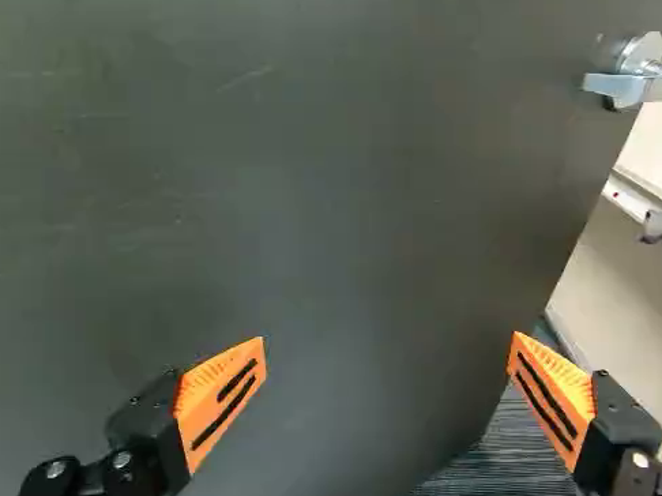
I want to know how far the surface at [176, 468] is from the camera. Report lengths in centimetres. 11.9 centimetres, roughly.
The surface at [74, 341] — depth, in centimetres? I'd estimate 26.8 centimetres.
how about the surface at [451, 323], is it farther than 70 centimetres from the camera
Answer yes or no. no
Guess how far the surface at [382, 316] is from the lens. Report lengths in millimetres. 397 millimetres from the camera.
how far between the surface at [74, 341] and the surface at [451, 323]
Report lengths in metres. It's about 0.433 metres.
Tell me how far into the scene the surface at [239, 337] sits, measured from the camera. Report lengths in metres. 0.325 metres.
